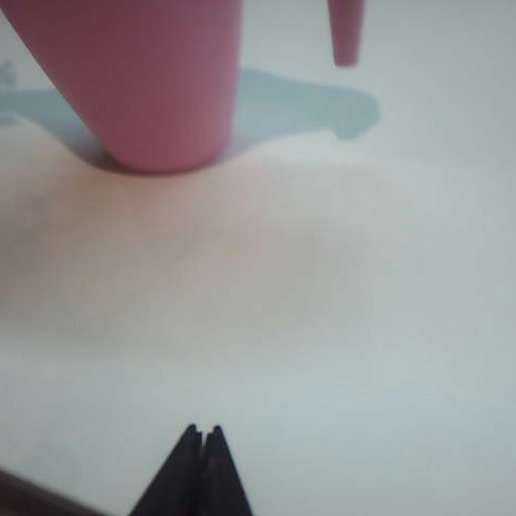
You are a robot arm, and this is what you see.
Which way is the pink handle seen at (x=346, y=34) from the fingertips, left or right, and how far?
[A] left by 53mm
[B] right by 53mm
[B] right by 53mm
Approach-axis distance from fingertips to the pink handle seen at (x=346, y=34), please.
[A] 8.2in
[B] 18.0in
[A] 8.2in
